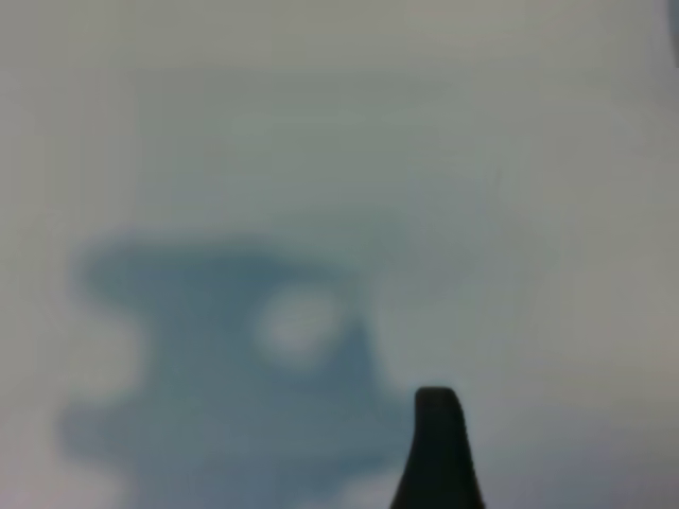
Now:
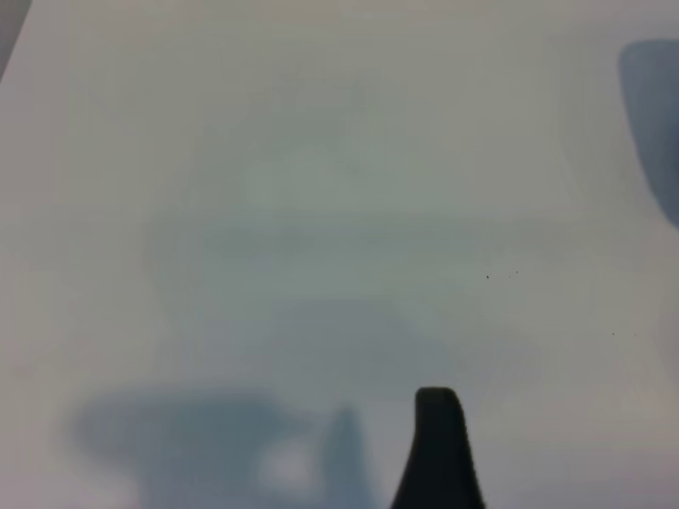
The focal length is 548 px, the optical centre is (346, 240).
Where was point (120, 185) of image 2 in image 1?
[84, 75]
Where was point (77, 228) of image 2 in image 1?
[40, 128]
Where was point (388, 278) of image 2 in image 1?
[393, 189]
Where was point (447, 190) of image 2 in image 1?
[463, 84]
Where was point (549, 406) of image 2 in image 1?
[558, 330]
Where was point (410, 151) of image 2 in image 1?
[422, 34]
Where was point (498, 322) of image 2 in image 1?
[511, 240]
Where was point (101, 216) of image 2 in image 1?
[66, 114]
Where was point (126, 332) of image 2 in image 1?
[106, 248]
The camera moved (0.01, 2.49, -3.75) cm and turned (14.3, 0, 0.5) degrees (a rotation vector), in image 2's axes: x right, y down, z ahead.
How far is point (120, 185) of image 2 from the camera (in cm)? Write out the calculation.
Same point in image 1: (84, 75)
Lens distortion: small
Corrected for the turn = (84, 75) rotated by (-14.3, 0, -0.5) degrees = (94, 219)
Shift in y = 219 − 185 = 34 px
Pixels from centre = 219 − 240 = -21 px
Depth = (focal length × move down − pixels from centre × move ahead) / shift = (548 × 2.49 − (-21) × (-3.75)) / 34 = (1364.52 − 78.75) / 34 = 1285.77 / 34 = 37.8 cm
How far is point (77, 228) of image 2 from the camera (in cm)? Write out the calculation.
Same point in image 1: (40, 128)
Lens distortion: small
Corrected for the turn = (40, 128) rotated by (-14.3, 0, -0.5) degrees = (45, 269)
Shift in y = 269 − 228 = 41 px
Pixels from centre = 269 − 240 = 29 px
Depth = (focal length × move down − pixels from centre × move ahead) / shift = (548 × 2.49 − 29 × (-3.75)) / 41 = (1364.52 − (-108.75)) / 41 = 1473.27 / 41 = 35.9 cm
